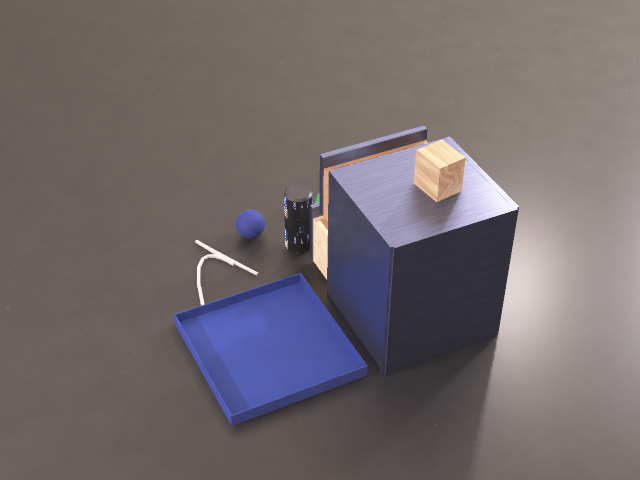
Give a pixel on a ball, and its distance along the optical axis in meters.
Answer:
[250, 224], 2.071 meters

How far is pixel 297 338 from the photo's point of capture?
190.0cm

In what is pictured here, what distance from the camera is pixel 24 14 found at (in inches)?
109.47

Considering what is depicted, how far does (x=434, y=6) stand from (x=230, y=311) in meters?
1.24

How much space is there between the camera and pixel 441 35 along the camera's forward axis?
2.71 metres

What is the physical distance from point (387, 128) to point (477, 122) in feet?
0.67

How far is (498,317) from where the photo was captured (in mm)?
1879

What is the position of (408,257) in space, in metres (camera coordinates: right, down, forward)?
(0.138, 0.027, 1.676)

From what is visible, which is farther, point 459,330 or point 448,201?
point 459,330

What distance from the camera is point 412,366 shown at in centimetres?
185.4

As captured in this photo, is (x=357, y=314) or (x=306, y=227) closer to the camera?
(x=357, y=314)

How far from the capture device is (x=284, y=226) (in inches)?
84.20

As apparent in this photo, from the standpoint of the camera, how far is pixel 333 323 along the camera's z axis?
75.21 inches

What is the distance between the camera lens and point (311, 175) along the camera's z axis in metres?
2.27

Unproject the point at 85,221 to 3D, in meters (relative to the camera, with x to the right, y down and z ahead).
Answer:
(-0.467, -0.037, 2.146)

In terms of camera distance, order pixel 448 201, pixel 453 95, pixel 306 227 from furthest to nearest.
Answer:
pixel 453 95 > pixel 306 227 > pixel 448 201

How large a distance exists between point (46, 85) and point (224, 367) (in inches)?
39.87

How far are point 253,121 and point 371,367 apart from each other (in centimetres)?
78.2
